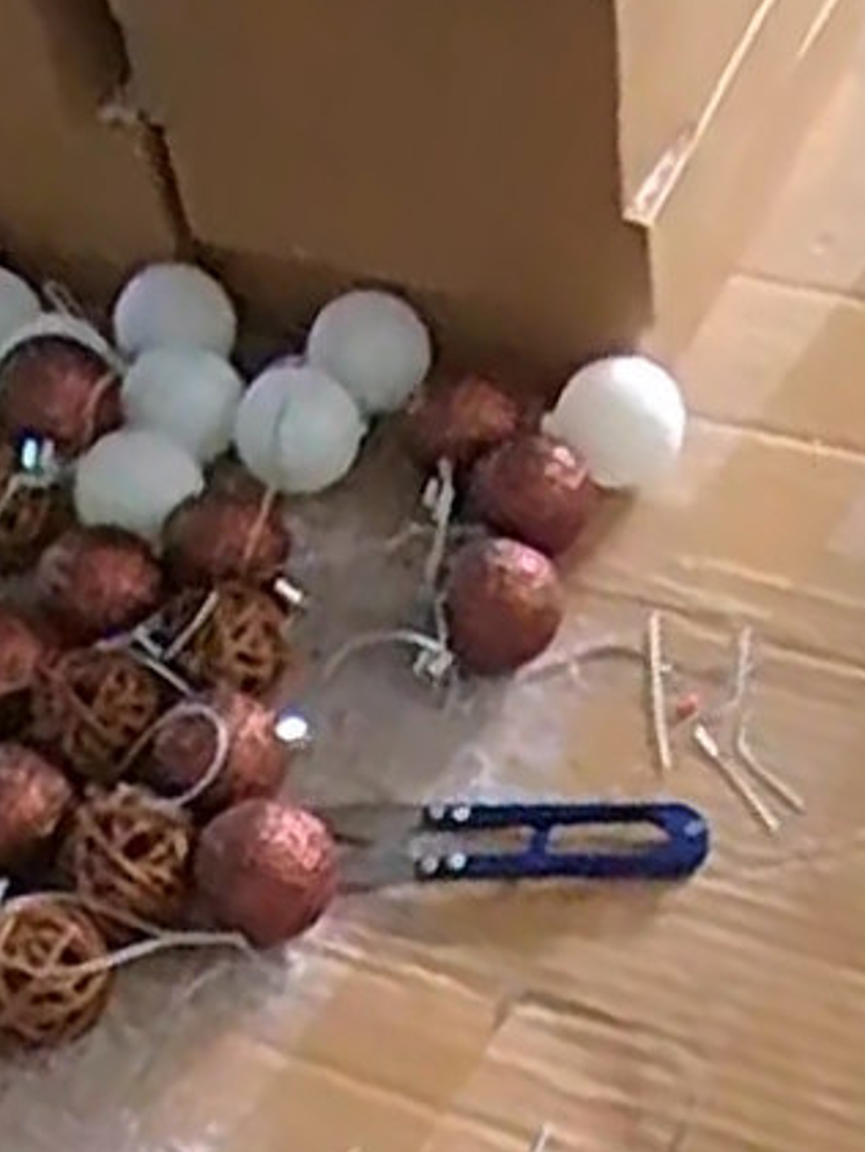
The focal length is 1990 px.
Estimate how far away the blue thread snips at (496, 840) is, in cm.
55.0
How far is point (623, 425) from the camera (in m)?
0.598
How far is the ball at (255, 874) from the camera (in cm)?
53.0
